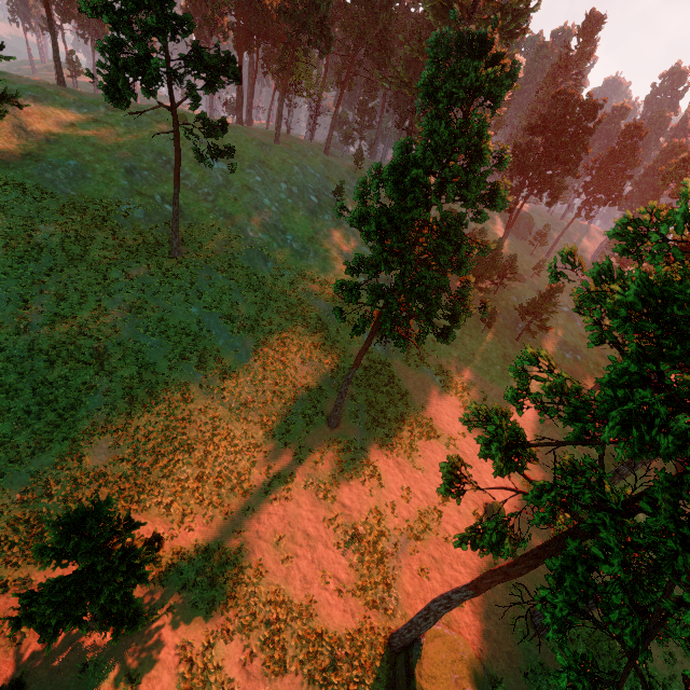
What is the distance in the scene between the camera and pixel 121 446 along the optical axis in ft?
69.7

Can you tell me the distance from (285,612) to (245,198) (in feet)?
128

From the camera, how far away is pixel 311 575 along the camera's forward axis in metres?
19.9

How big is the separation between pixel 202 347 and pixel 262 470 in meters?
11.0

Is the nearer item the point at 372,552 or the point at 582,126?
the point at 372,552

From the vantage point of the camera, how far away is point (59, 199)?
96.0 feet

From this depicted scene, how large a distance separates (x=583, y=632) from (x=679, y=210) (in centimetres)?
2750

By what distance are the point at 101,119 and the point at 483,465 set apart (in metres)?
53.2

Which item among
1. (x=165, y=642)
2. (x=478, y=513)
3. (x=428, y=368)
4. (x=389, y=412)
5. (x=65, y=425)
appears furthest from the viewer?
(x=428, y=368)

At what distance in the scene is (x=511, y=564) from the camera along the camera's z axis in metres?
13.1

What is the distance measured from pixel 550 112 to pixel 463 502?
5236cm

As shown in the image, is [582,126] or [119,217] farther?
[582,126]

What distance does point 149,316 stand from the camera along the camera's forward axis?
89.0 ft

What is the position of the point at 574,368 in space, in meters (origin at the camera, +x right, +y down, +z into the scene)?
(30.19, 3.05, 45.47)

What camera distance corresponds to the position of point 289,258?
3934 cm

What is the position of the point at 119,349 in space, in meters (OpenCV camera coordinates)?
(-16.26, 0.35, 24.84)

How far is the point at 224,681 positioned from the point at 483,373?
33239mm

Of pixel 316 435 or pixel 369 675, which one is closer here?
pixel 369 675

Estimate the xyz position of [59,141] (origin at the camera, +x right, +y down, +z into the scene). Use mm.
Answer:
(-27457, -19568, 33219)

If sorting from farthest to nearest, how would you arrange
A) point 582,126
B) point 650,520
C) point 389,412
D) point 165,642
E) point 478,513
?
point 582,126 → point 389,412 → point 478,513 → point 165,642 → point 650,520

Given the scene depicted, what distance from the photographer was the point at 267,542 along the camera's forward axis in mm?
20516

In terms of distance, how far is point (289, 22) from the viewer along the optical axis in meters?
43.8

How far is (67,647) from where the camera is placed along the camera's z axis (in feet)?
47.9
